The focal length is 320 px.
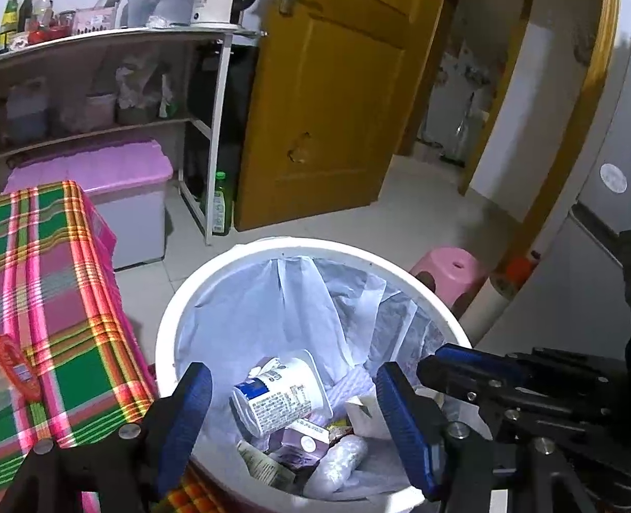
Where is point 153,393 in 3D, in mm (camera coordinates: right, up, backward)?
(-101, -84, -166)

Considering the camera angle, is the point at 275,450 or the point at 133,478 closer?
the point at 133,478

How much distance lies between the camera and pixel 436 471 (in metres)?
0.062

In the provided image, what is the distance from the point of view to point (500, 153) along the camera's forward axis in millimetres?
2019

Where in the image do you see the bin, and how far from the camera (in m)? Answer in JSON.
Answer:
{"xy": [176, 331], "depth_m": 0.189}

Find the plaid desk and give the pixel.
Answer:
(16, 253)

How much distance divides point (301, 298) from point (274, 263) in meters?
0.048

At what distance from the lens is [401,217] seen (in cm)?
164.7

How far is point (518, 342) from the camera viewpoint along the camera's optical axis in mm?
593

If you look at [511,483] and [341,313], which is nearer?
[511,483]

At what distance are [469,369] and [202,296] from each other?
0.194 m

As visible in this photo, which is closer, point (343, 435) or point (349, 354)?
point (343, 435)

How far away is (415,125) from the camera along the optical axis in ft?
8.593

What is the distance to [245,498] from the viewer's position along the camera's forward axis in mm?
118

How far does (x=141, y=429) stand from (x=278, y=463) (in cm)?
22.7

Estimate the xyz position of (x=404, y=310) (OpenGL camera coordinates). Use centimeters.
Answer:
(8.7, -5.1, -29.7)

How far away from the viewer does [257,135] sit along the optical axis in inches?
38.12

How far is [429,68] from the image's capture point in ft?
7.478

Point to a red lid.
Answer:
[18,369]

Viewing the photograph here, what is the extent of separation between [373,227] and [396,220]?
8.01 inches

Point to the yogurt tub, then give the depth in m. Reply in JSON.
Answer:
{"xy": [282, 395], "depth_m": 0.223}
